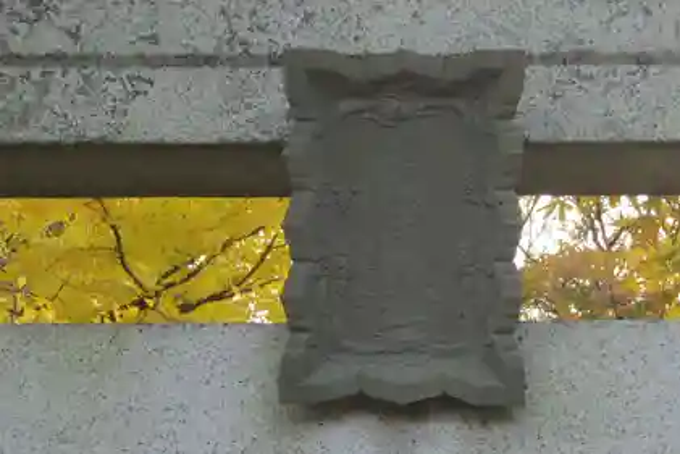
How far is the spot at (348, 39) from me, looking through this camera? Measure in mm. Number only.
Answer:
2823
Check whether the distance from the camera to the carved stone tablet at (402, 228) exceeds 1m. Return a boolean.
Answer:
true
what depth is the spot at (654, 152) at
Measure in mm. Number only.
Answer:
2783
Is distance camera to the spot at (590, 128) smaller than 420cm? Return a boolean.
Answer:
true
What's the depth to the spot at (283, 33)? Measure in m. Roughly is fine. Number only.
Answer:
2.83
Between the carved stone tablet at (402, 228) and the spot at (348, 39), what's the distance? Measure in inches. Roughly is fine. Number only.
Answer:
16
